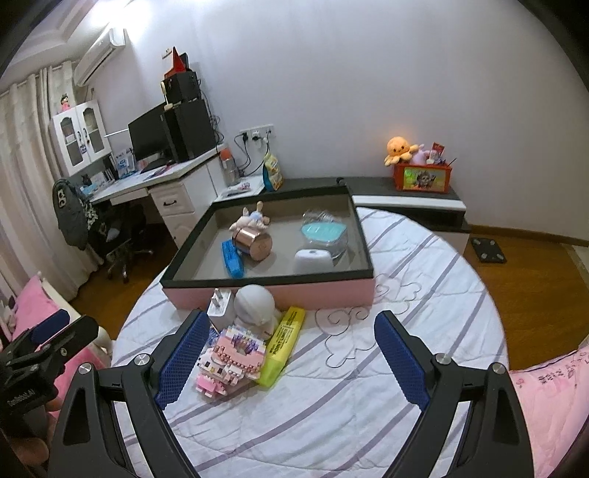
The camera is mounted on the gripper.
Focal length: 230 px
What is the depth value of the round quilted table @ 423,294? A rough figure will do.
25 centimeters, roughly.
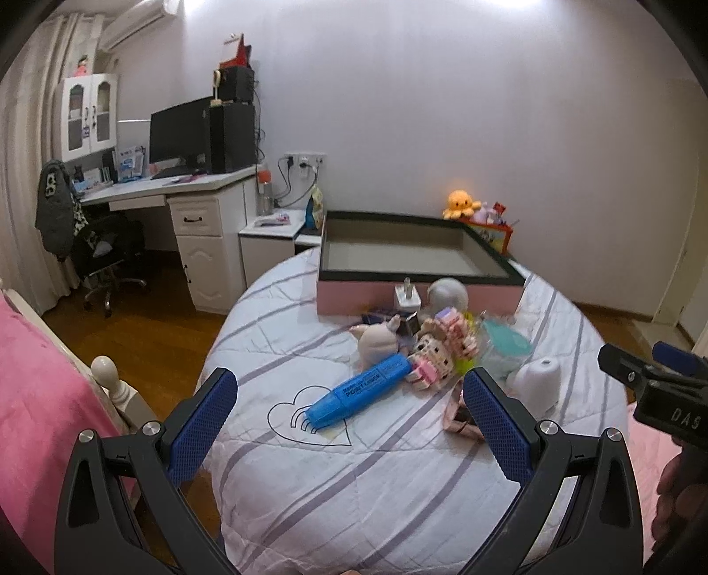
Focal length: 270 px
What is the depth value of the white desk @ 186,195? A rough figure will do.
103 centimeters, roughly.
